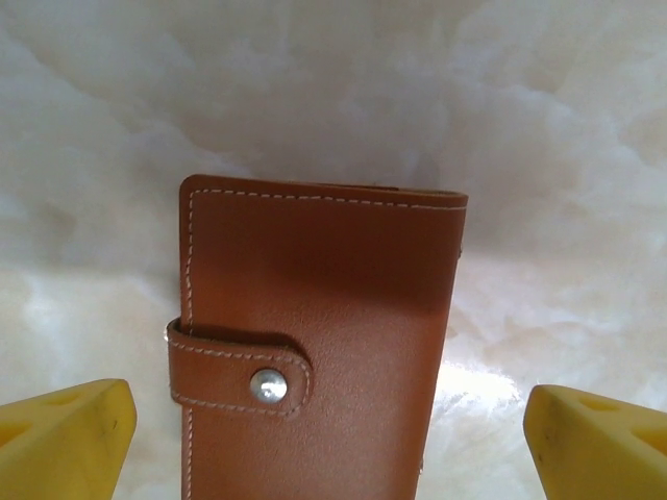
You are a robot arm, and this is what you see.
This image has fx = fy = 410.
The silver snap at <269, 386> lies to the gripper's left.
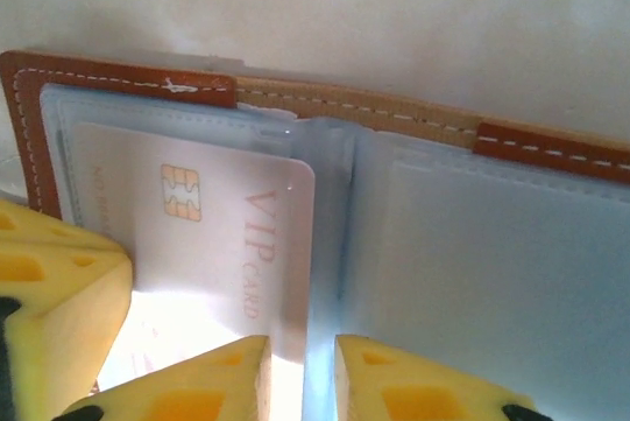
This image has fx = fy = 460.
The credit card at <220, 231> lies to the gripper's left.
